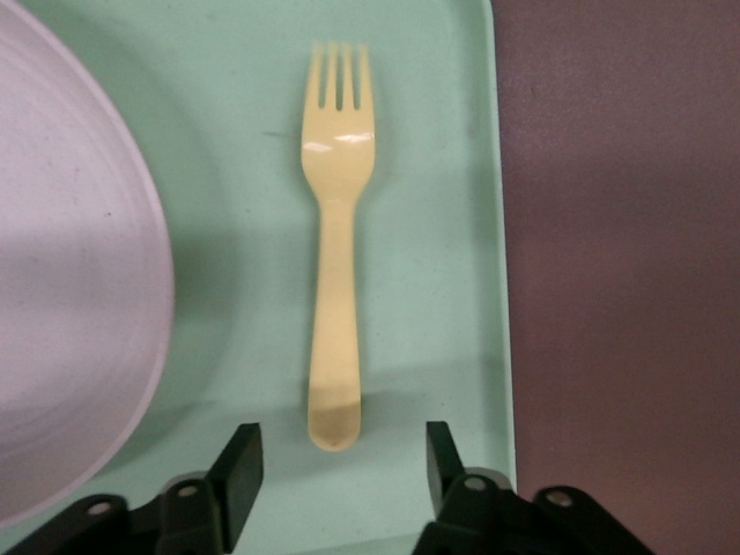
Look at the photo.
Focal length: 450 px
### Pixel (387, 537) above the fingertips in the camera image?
No

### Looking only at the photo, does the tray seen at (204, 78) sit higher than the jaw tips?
Yes

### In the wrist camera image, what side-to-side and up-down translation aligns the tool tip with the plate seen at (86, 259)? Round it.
Left: 0.09 metres; up: 0.07 metres

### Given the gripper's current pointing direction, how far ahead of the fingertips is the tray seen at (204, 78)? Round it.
0.01 metres

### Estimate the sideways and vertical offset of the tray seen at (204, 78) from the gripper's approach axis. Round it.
Left: 0.05 metres; up: 0.13 metres

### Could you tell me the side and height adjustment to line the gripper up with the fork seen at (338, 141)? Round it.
Left: 0.00 metres; up: 0.11 metres

